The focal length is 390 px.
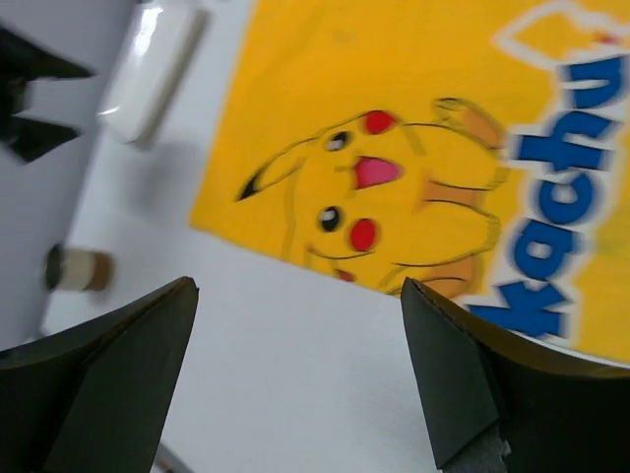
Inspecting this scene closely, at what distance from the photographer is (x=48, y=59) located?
0.400 meters

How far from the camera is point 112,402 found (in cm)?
8.8

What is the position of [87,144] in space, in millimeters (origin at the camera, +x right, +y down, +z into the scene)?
(-462, -198, 774)

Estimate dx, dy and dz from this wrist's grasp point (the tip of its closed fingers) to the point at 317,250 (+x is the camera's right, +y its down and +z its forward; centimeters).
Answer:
(0.9, -0.7, 27.3)

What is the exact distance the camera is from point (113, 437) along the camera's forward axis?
0.289ft

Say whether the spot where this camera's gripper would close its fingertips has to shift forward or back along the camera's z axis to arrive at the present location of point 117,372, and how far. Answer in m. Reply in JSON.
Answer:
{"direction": "back", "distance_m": 0.060}

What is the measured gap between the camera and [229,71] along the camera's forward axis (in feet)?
1.821

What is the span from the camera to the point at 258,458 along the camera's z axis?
422 millimetres

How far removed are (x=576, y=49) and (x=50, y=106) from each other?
81.9 centimetres

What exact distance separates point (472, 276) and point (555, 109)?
154 millimetres

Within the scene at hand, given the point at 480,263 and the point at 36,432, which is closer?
the point at 36,432

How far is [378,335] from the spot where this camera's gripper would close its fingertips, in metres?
0.241

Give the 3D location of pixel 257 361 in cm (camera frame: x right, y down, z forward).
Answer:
(-6.7, 13.7, 44.4)

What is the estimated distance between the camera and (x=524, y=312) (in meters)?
0.305

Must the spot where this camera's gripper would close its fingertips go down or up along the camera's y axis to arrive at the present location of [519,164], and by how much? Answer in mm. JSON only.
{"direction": "up", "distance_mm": 83}

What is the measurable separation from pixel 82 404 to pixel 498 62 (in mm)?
397

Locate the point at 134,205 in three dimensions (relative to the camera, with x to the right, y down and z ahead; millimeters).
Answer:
(-300, -61, 635)

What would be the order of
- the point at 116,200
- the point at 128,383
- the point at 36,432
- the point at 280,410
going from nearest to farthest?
1. the point at 36,432
2. the point at 128,383
3. the point at 280,410
4. the point at 116,200

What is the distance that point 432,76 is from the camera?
0.381m

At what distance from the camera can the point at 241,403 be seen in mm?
446

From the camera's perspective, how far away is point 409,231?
0.368 meters

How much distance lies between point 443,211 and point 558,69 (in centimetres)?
14.9

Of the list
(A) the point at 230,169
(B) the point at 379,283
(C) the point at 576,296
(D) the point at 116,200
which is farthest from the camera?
(D) the point at 116,200

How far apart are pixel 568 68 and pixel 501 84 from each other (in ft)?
0.166

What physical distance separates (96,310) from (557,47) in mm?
718

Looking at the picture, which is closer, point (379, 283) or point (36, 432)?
point (36, 432)

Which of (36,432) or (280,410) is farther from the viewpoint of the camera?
(280,410)
